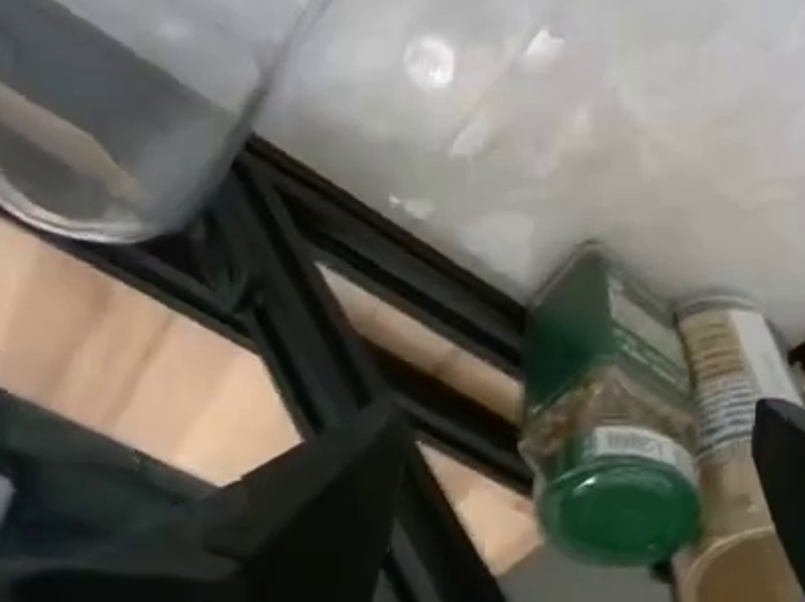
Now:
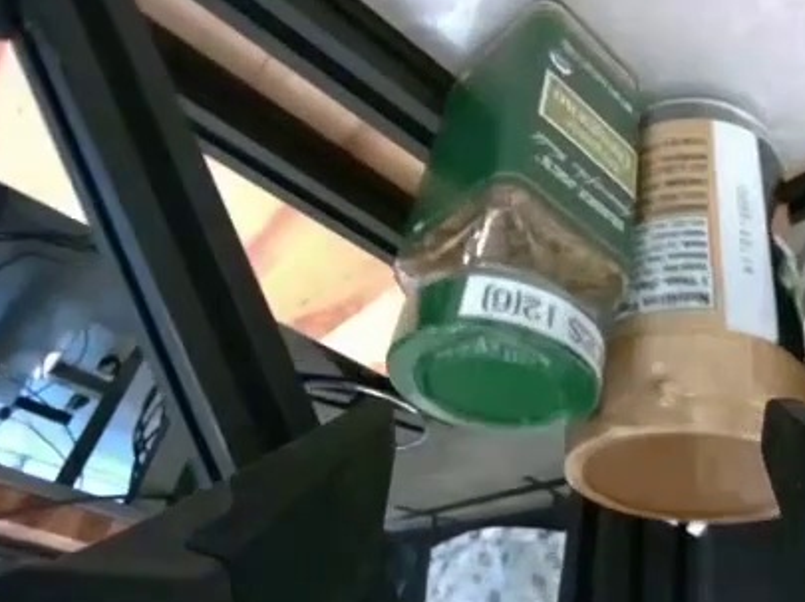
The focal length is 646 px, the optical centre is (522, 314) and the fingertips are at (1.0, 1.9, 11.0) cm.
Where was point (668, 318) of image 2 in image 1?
[738, 450]
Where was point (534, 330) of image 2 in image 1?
[651, 458]
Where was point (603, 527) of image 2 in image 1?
out of view
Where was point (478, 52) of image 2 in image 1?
[543, 286]
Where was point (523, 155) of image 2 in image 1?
[609, 344]
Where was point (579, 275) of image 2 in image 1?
[665, 426]
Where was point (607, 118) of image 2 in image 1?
[652, 317]
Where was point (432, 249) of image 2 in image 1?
[550, 423]
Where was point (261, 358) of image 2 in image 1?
[453, 538]
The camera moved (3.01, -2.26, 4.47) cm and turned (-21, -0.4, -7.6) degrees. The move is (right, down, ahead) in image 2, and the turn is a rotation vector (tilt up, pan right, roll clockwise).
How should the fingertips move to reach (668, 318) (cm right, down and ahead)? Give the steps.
Same point in image 1: (738, 450)
Lens distortion: small
With the camera's turn undone = (738, 450) rotated by (21, 0.4, 7.6) degrees = (735, 239)
Shift in y = 239 − 318 = -79 px
Pixels from centre = 239 − 314 = -75 px
Depth = (focal length × move down − pixels from centre × move ahead) ÷ shift = (646 × (-2.26) − (-75) × 4.47) ÷ (-79) = (-1459.96 − (-335.25)) ÷ (-79) = -1124.71 ÷ (-79) = 14.2 cm
Right of the camera = (x − centre x) × depth ÷ focal length = (668 − 522) × 14.2 ÷ 646 = 3.2 cm
Down from the camera = (y − centre y) × depth ÷ focal length = (318 − 314) × 14.2 ÷ 646 = 0.1 cm
Offset = (right, down, depth) − fingertips = (3.2, 0.1, 14.2) − (1.0, 1.9, 11.0) = (2.2, -1.8, 3.2) cm
Would the fingertips close on that exact spot? no
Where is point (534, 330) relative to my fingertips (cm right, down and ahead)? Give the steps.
Same point in image 1: (651, 458)
Lens distortion: small
With the camera's turn undone = (651, 458) rotated by (21, 0.4, 7.6) degrees = (649, 235)
Shift in x = 649 − 534 = 115 px
Pixels from centre = 649 − 522 = 127 px
Depth = (focal length × move right − pixels from centre × move ahead) ÷ shift = (646 × 3.01 − 127 × 4.47) ÷ 115 = (1944.46 − 567.69) ÷ 115 = 1376.77 ÷ 115 = 12.0 cm
Right of the camera = (x − centre x) × depth ÷ focal length = (534 − 522) × 12.0 ÷ 646 = 0.2 cm
Down from the camera = (y − centre y) × depth ÷ focal length = (330 − 314) × 12.0 ÷ 646 = 0.3 cm
Offset = (right, down, depth) − fingertips = (0.2, 0.3, 12.0) − (1.0, 1.9, 11.0) = (-0.8, -1.6, 1.0) cm
Would the fingertips close on that exact spot? maybe
